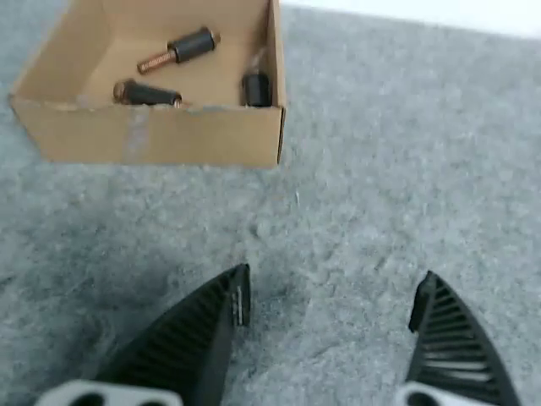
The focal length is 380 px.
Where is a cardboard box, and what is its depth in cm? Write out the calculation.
Position in the image: (207, 139)
Edges: (16, 83), (284, 83)
Size in the image = 284 - 16 = 268 px
Actual size ~ 15.2 cm
Distance from the camera = focal length * actual size / size in the image = 380 * 15.2 / 268 = 21.6 cm
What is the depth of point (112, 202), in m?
0.224
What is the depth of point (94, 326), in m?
0.180
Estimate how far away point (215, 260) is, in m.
0.206
